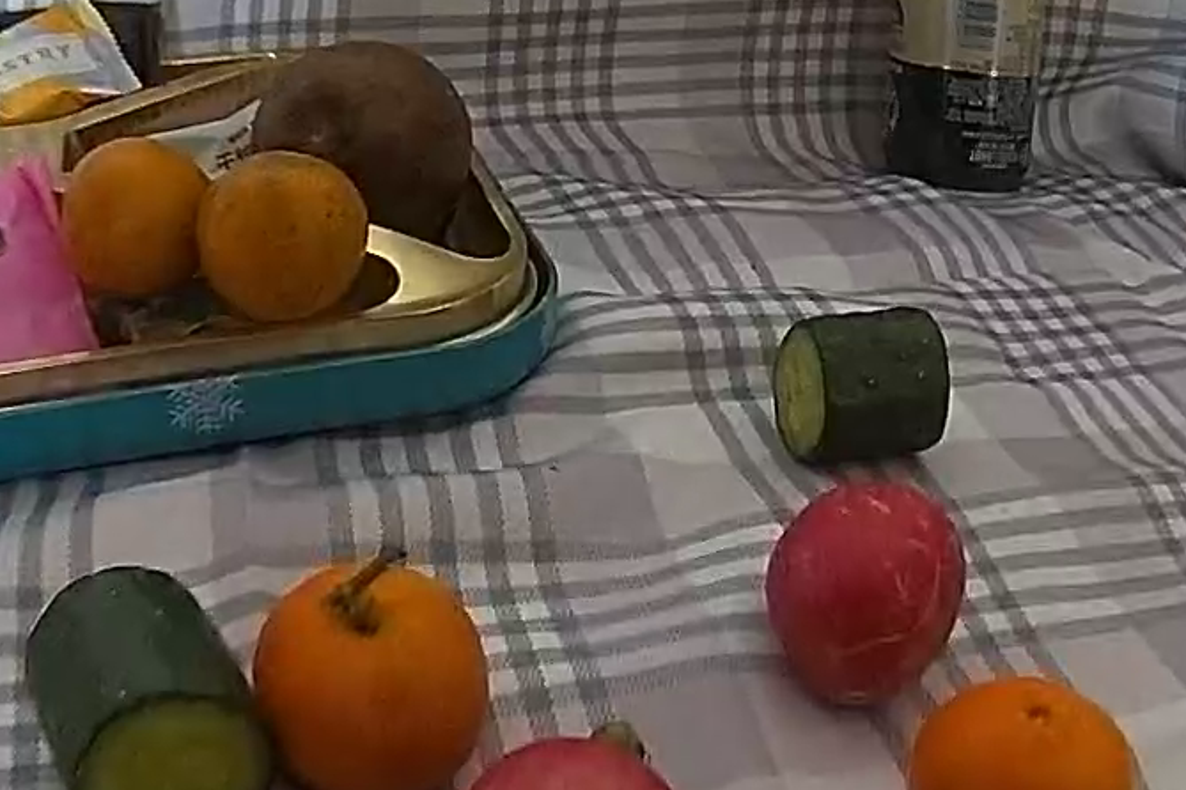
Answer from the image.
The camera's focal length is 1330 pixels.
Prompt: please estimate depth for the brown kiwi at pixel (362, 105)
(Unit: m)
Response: Around 0.326 meters

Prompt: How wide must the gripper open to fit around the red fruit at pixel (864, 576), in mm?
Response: Around 37 millimeters

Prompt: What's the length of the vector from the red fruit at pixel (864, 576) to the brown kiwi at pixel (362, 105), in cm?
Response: Around 18.2 centimeters

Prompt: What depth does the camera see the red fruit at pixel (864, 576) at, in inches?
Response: Around 9.4 inches

